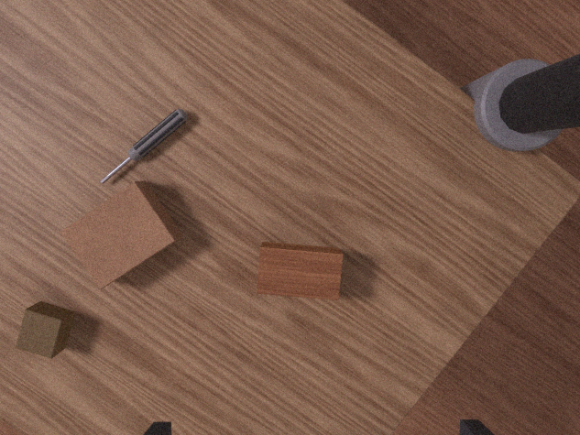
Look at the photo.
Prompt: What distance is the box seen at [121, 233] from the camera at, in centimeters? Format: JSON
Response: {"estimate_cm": 44.5}

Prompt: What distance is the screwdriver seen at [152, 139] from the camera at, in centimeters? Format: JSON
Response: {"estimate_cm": 45.4}

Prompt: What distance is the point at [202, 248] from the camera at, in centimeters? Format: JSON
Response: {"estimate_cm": 48.0}

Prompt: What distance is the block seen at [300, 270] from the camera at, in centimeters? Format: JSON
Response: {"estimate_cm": 44.5}

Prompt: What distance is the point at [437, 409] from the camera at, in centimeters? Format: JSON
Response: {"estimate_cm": 125.2}

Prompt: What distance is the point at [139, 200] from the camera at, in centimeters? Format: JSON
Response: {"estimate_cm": 44.1}

